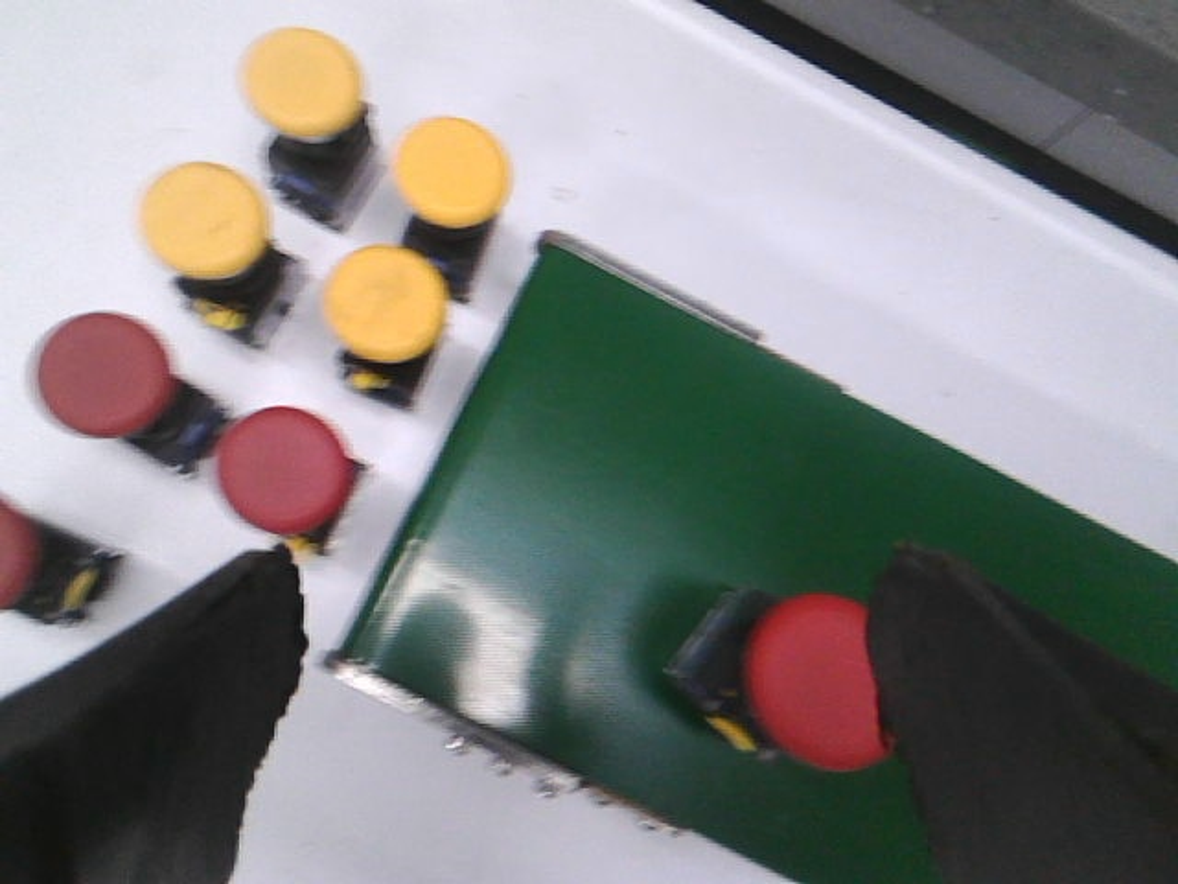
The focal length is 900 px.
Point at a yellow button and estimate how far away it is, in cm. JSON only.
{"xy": [451, 170], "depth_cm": 29.5}
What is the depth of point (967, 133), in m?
0.420
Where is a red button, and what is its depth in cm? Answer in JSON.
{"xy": [807, 667], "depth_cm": 20.8}
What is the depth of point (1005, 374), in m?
0.395
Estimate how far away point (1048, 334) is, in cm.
40.3
